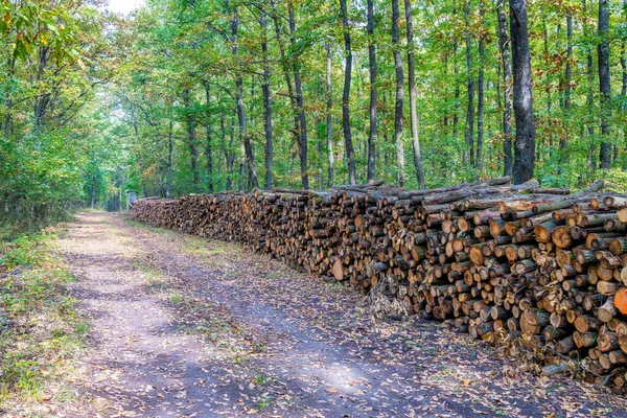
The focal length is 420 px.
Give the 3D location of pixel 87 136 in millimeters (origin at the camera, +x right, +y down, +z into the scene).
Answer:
(-16643, -5343, 31000)

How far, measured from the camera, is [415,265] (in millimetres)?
6707

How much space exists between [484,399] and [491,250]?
1994 mm

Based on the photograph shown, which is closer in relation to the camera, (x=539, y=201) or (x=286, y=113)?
(x=539, y=201)

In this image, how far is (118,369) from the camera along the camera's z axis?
172 inches

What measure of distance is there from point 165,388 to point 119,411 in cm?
56

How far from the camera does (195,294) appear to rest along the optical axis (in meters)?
7.93

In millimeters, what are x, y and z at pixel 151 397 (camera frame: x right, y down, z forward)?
(-1484, 1722, 3848)

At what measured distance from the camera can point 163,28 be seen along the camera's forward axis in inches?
957

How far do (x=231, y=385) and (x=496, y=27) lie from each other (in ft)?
60.6

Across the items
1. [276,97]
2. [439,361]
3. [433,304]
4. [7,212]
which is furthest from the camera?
[276,97]

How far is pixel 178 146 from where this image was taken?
34.8m

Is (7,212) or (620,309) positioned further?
(7,212)

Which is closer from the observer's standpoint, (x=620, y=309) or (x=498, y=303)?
(x=620, y=309)

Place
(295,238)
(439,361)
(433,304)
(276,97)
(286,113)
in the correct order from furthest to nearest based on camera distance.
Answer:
1. (276,97)
2. (286,113)
3. (295,238)
4. (433,304)
5. (439,361)

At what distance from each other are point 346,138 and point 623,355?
542 inches

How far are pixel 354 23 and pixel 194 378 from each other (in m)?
15.2

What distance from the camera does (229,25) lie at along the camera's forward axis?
20672 mm

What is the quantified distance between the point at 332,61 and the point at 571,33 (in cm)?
1328

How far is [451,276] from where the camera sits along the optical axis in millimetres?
5930

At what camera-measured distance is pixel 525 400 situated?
389 cm

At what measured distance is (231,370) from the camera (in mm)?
4492

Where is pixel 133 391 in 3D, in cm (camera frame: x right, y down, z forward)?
(-168, 170, 393)
